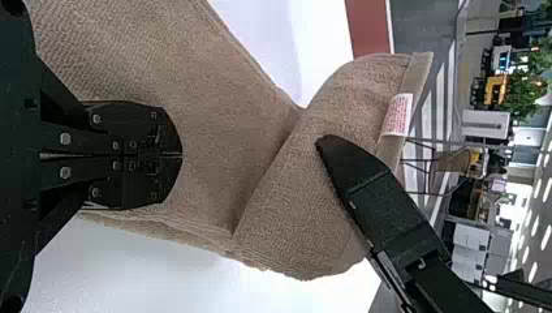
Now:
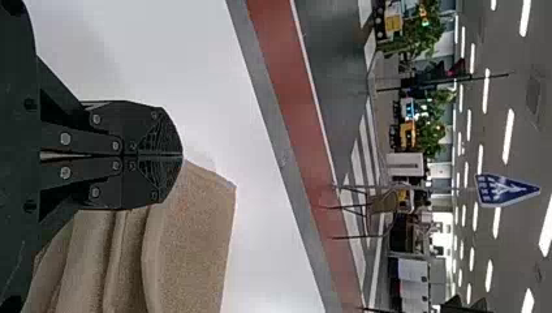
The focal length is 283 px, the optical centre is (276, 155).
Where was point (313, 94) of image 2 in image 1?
[388, 31]
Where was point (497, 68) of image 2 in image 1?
out of view
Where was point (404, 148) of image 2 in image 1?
[487, 105]
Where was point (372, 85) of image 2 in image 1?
[462, 27]
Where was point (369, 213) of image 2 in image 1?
[433, 169]
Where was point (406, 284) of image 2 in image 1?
[461, 250]
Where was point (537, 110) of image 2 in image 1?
out of view
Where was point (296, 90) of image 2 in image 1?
[370, 24]
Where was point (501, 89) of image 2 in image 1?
out of view
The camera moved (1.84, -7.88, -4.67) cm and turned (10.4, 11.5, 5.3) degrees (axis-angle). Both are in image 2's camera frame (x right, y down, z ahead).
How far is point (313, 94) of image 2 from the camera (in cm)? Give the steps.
Same point in image 1: (388, 31)
Lens distortion: small
Without the rotation = (388, 31) rotated by (-10.4, -11.5, -5.3) degrees = (314, 87)
Parallax in y = 87 − 94 = -7 px, too small to triangulate
Estimated depth ≈ 319.0 cm
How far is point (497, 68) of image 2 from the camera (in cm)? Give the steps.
Same point in image 1: out of view, so can't triangulate
Estimated depth ≈ 646.0 cm
